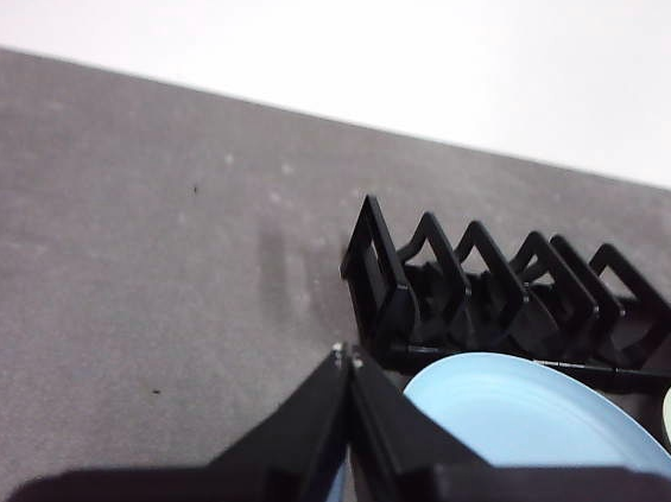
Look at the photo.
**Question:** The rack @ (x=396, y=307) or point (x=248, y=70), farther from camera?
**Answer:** point (x=248, y=70)

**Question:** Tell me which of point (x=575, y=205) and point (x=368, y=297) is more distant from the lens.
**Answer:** point (x=575, y=205)

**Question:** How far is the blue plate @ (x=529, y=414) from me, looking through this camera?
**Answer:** 15.1 inches

